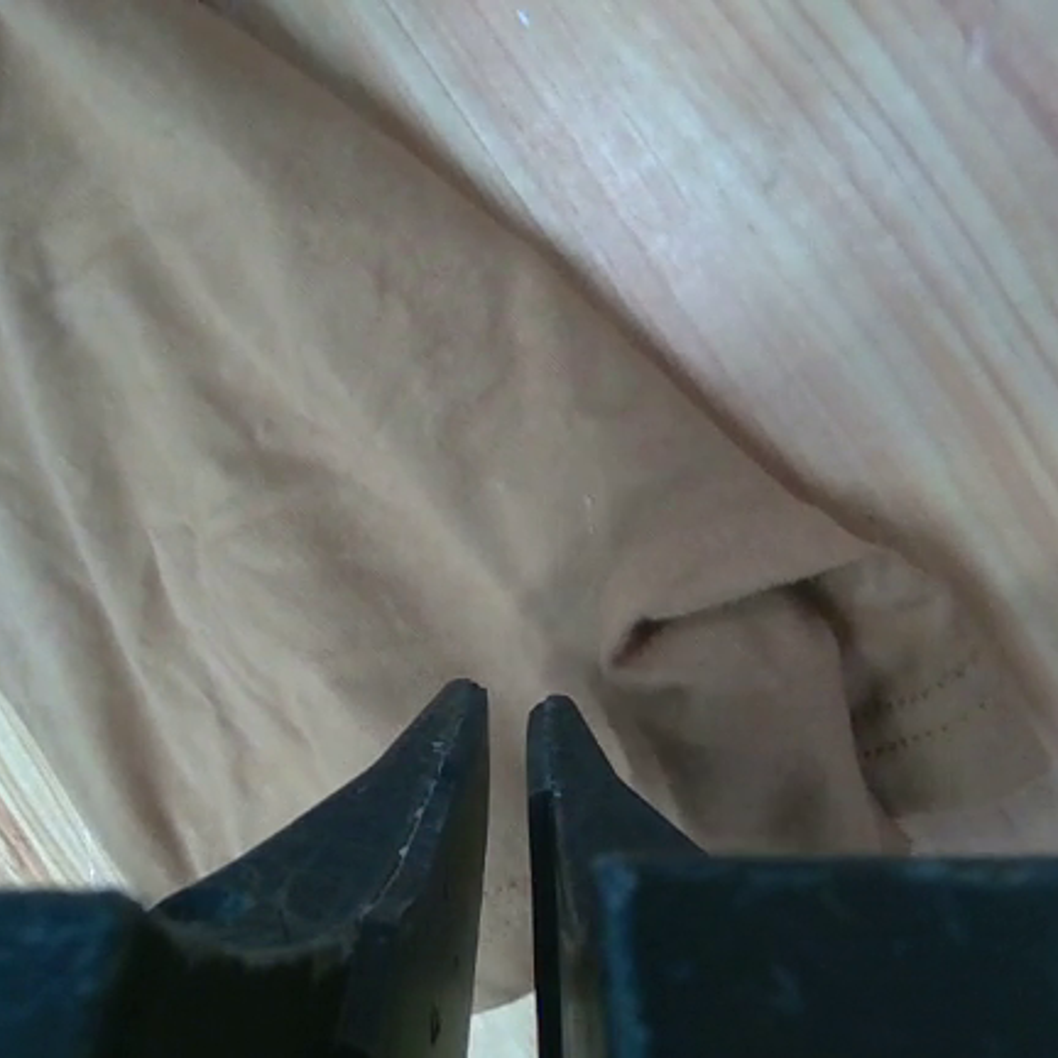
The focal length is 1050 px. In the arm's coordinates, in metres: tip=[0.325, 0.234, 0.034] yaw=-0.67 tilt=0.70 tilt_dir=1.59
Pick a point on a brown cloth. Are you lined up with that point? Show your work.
Brown cloth: at (265, 451)
Where the gripper would land if lowered vertically: (543, 679)
Gap right in the image ≈ -0.054 m
Gap up in the image ≈ 0.028 m
Image right, in the arm's axes = (cos(yaw), sin(yaw)) = (cos(-0.67), sin(-0.67)) = (0.784, -0.621)
Image up, in the arm's axes = (-sin(yaw), cos(yaw)) = (0.621, 0.784)
Move = gap right * image right + gap up * image up = -0.054 * (0.784, -0.621) + 0.028 * (0.621, 0.784) = (-0.025, 0.055) m
New position = tip + move = (0.325, 0.234) + (-0.025, 0.055) = (0.300, 0.289) m
Length of the move = sqrt((-0.025)^2 + 0.055^2) = 0.060 m
Lined up (within 0.02 m)? 0.060 >= 0.02, so no
